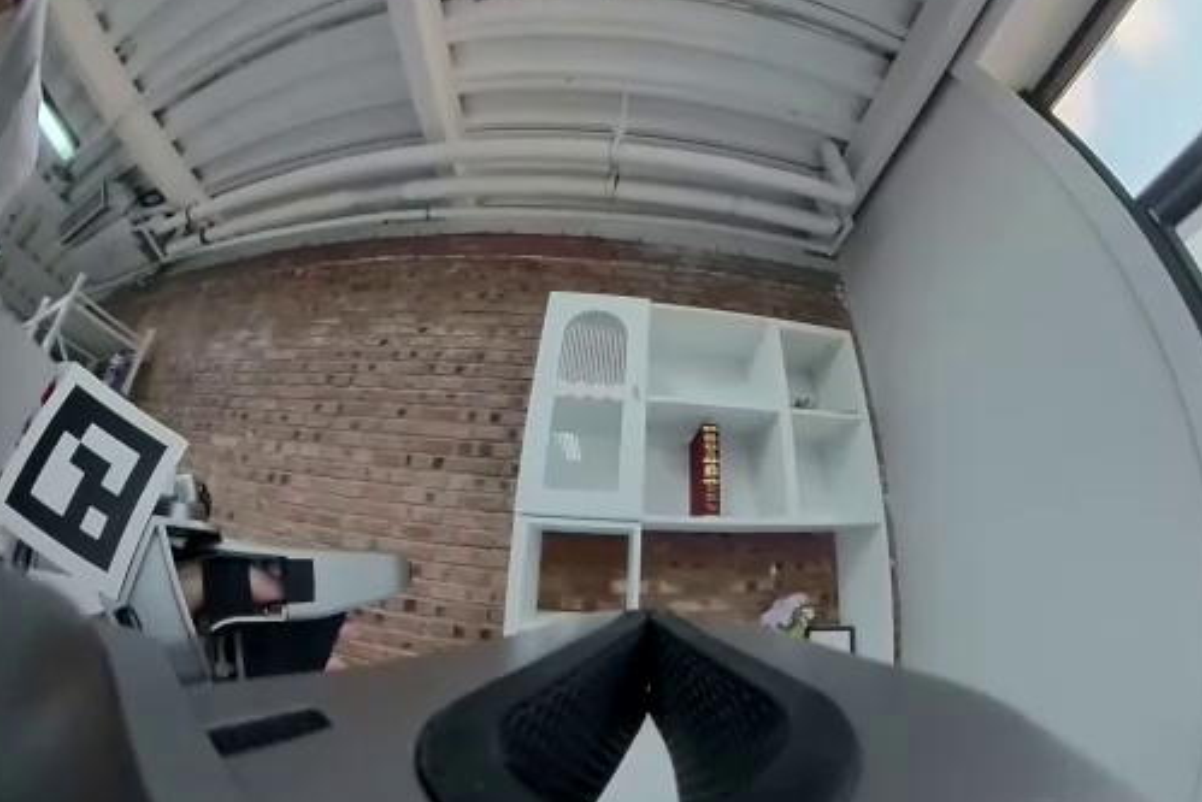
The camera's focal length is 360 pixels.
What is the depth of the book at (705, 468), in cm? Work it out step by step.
True size ≈ 26.1 cm
Opposite edges: (705, 422), (705, 516)
Size in pixels = 516 - 422 = 94 px
Distance from the camera = focal length * true size / size in pixels = 360 * 26.1 / 94 = 100.0 cm
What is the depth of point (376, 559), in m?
0.145
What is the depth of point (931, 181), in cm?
97.0
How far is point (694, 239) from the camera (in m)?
1.581
